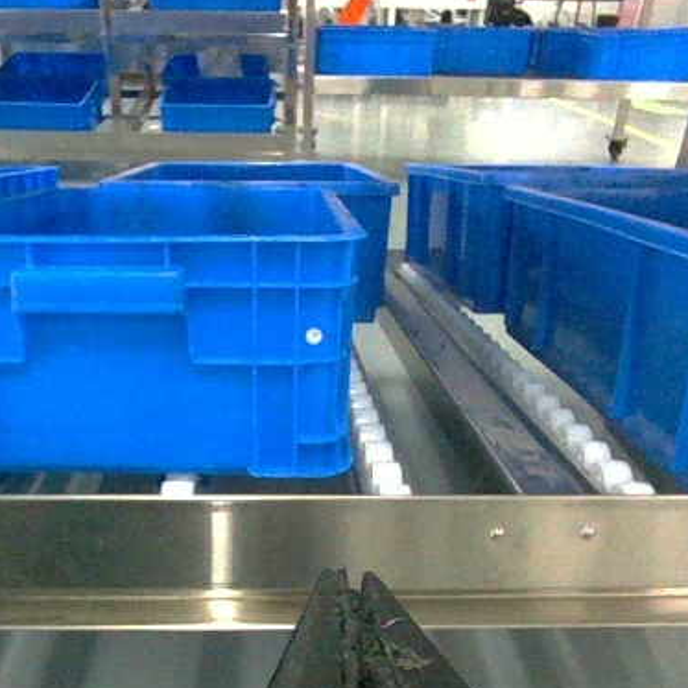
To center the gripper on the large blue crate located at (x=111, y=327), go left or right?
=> left
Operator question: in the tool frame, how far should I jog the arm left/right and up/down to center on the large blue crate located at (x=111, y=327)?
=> 11.7 cm left and 10.1 cm down
